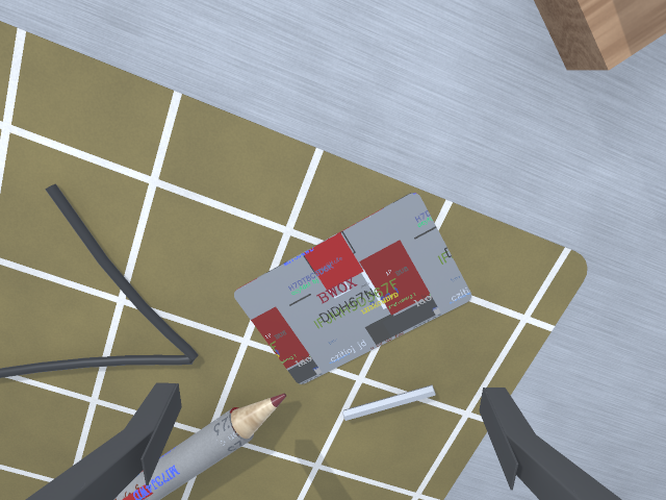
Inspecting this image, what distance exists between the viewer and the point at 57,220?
0.185m

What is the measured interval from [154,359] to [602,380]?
0.657 feet

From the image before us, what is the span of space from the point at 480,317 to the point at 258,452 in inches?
4.82

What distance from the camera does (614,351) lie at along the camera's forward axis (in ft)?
0.696

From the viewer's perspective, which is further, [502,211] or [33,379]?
[33,379]

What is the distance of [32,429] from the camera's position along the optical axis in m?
0.220

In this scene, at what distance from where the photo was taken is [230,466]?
231 mm

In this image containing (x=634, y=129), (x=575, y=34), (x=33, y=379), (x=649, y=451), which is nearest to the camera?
(x=575, y=34)

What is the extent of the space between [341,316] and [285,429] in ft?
0.216

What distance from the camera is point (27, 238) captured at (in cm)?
18.7

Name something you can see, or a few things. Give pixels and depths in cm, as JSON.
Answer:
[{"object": "card", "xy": [355, 290], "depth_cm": 19.7}, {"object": "marker", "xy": [202, 450], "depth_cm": 20.7}]

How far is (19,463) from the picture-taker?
0.746 feet

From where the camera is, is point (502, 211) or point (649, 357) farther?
point (649, 357)

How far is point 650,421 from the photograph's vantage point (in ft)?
0.743

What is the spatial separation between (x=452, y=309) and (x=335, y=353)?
2.11 inches

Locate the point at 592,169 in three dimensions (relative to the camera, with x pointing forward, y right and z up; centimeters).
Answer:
(18.2, 10.0, 3.1)

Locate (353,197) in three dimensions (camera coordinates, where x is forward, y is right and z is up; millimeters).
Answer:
(184, 8, 20)

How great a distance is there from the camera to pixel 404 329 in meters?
0.204
